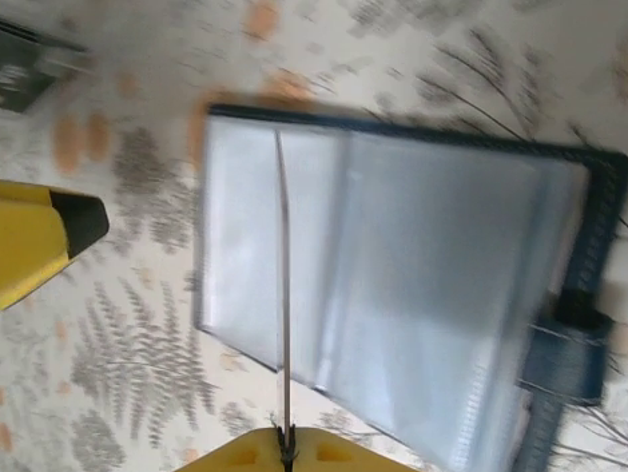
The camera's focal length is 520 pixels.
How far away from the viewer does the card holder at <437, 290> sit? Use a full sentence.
From where the picture was taken, the card holder at <437, 290> is about 16.1 cm away.
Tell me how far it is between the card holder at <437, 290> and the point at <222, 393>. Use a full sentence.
As the crow flies, the card holder at <437, 290> to the point at <222, 393> is 13.1 cm.
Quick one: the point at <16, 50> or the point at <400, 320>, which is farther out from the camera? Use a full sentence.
Looking at the point at <400, 320> and the point at <16, 50>, the one further back is the point at <16, 50>.
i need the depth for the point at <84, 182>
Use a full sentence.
Relative to the camera, the point at <84, 182> sits at a depth of 31.3 cm.
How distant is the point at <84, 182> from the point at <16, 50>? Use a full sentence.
distance from the point at <16, 50> to the point at <84, 182> is roughly 8.1 cm
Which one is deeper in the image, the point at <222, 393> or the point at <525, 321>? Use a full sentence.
Measured from the camera, the farther of the point at <525, 321> and the point at <222, 393> is the point at <222, 393>.
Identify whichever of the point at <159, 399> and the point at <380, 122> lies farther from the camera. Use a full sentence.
Looking at the point at <159, 399> and the point at <380, 122>, the one further back is the point at <159, 399>.
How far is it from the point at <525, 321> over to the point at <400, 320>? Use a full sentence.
The point at <525, 321> and the point at <400, 320> sit about 3.9 cm from each other.
